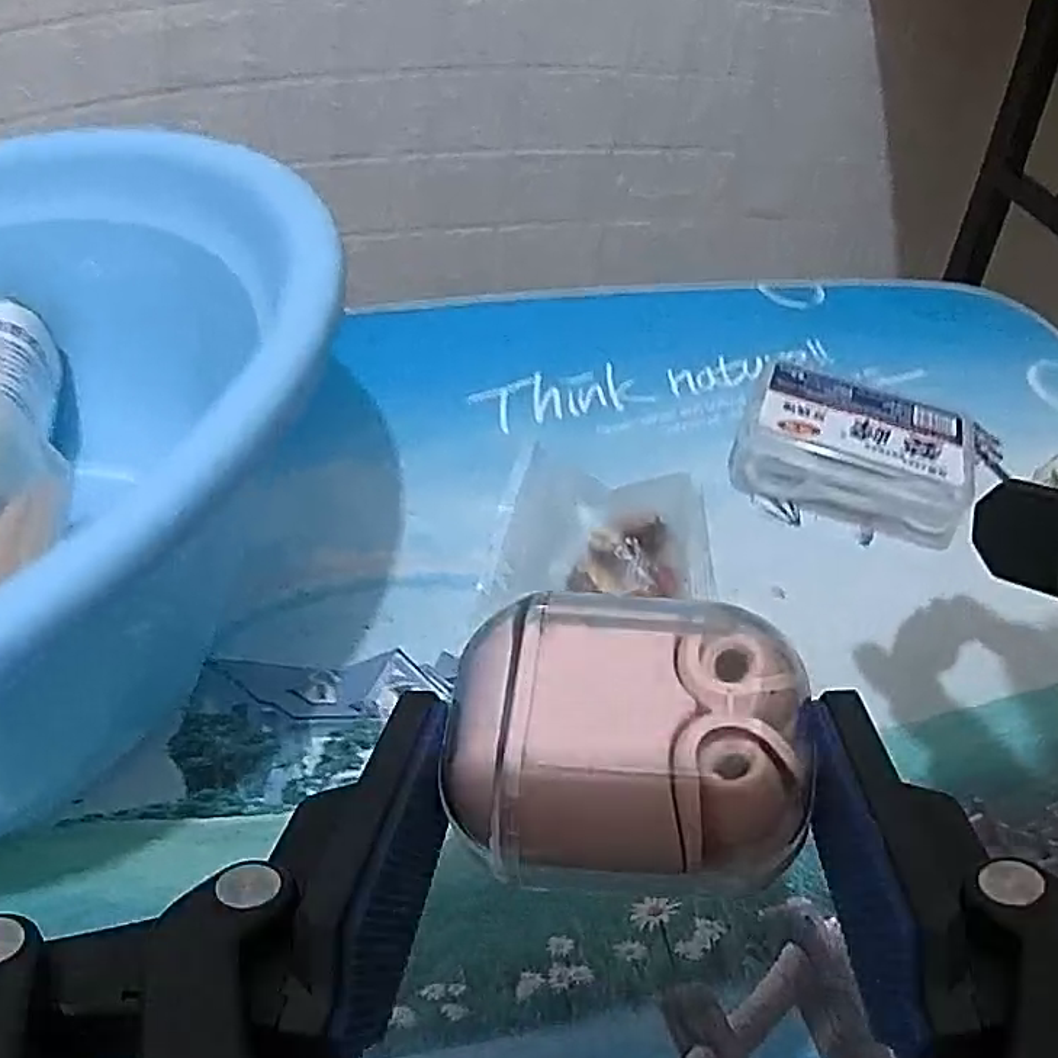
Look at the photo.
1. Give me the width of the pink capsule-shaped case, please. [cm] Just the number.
4.3
